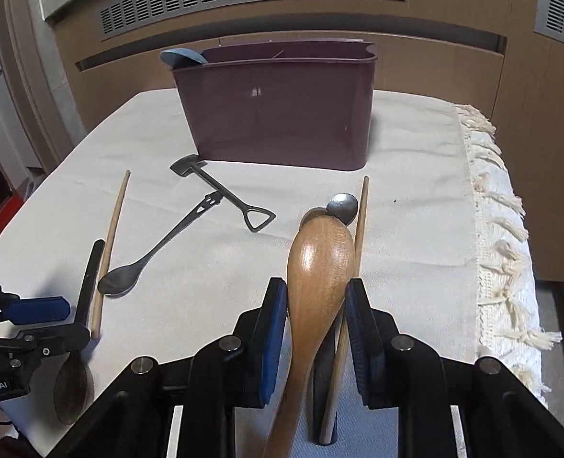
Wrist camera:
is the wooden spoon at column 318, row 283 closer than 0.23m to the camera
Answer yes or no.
yes
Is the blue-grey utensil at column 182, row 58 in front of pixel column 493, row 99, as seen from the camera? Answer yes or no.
yes
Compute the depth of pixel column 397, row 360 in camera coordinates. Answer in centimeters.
Depth: 6.9cm.
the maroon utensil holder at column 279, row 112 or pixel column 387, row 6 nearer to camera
The maroon utensil holder at column 279, row 112 is nearer the lens.
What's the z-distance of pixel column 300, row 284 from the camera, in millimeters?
The camera is 133mm from pixel column 300, row 284.
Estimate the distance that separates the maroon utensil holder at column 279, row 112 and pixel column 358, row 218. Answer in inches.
~4.4in
